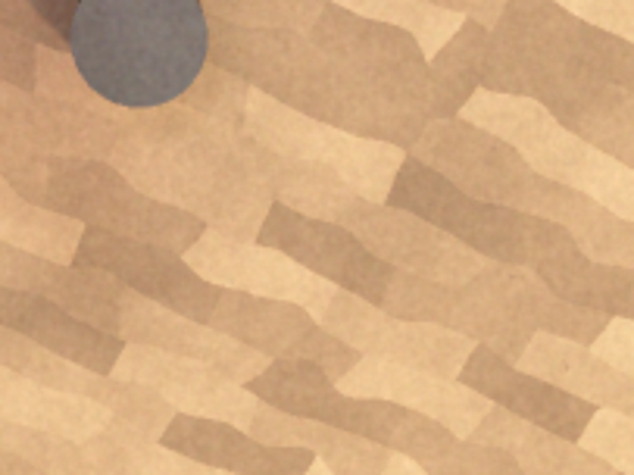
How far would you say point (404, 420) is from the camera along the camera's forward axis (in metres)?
0.438

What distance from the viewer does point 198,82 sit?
1.243 feet

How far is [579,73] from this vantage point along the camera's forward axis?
0.398 meters

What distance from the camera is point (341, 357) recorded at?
42.4 cm

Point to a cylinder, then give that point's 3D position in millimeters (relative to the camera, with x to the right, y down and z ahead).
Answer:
[138, 32], at (-55, -63, 345)

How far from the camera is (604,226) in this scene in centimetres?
42.0
